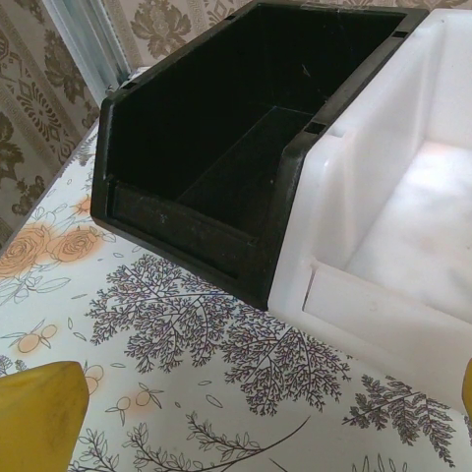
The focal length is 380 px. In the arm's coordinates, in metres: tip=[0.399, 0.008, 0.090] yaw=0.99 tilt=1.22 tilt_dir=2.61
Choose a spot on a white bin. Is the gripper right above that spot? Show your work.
White bin: at (429, 256)
Going straight down, the gripper lands at: (301, 457)
Offset right in the picture ≈ 0.073 m
Offset up in the picture ≈ 0.089 m
Picture right, in the arm's axes = (cos(yaw), sin(yaw)) = (cos(0.99), sin(0.99)) = (0.549, 0.836)
Picture up, in the arm's axes = (-sin(yaw), cos(yaw)) = (-0.836, 0.549)
Move = offset right × picture right + offset up × picture up = 0.073 × (0.549, 0.836) + 0.089 × (-0.836, 0.549) = (-0.034, 0.110) m
Goal = tip + move = (0.399, 0.008) + (-0.034, 0.110) = (0.365, 0.118) m
Length of the move = √((-0.034)² + 0.110²) = 0.115 m
Lined up (within 0.02 m)? 0.115 ≥ 0.02, so no
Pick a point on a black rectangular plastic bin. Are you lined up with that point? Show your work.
Black rectangular plastic bin: at (206, 138)
Going straight down, the gripper lands at: (301, 457)
Offset right in the picture ≈ -0.048 m
Offset up in the picture ≈ 0.188 m
Picture right, in the arm's axes = (cos(yaw), sin(yaw)) = (cos(0.99), sin(0.99)) = (0.549, 0.836)
Picture up, in the arm's axes = (-sin(yaw), cos(yaw)) = (-0.836, 0.549)
Move = offset right × picture right + offset up × picture up = -0.048 × (0.549, 0.836) + 0.188 × (-0.836, 0.549) = (-0.184, 0.063) m
Goal = tip + move = (0.399, 0.008) + (-0.184, 0.063) = (0.215, 0.071) m
Length of the move = √((-0.184)² + 0.063²) = 0.194 m
Lined up (within 0.02 m)? 0.194 ≥ 0.02, so no
